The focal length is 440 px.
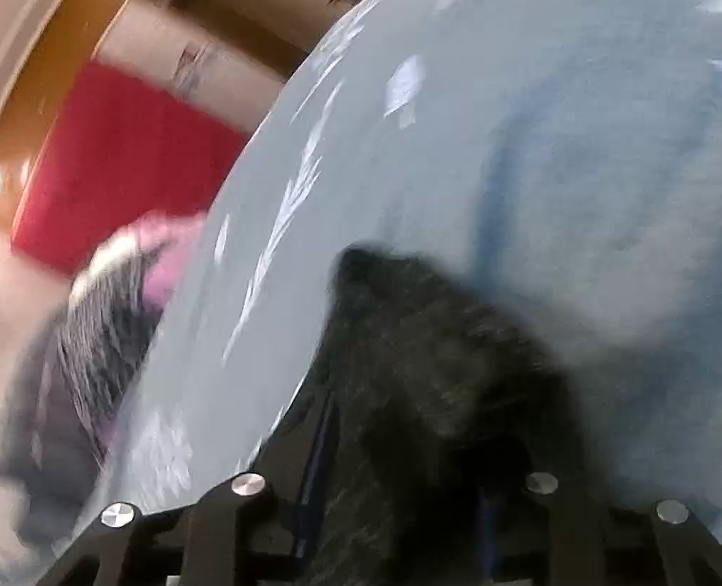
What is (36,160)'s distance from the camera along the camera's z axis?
2.77 meters

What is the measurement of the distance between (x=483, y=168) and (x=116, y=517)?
0.559 ft

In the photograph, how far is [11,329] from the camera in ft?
7.01

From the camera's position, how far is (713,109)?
0.07m

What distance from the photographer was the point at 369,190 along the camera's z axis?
27.8 centimetres

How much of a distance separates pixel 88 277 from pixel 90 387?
89.8 cm

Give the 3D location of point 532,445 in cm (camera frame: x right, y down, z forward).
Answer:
(3.7, 3.3, 8.6)

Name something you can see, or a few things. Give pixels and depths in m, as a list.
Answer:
- bed (641, 182): 0.090 m

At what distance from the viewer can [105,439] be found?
110.8 centimetres

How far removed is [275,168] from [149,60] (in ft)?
12.12

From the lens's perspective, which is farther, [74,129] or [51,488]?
[74,129]

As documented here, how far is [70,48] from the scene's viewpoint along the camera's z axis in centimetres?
278.6

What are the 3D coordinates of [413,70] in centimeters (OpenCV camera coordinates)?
(3.9, -17.2, 30.8)

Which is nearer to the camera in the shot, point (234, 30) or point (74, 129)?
point (74, 129)

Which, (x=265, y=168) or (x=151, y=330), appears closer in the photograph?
(x=265, y=168)

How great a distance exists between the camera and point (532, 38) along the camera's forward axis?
0.572ft

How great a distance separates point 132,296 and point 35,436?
89.3cm

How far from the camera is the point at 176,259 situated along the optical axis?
1272 millimetres
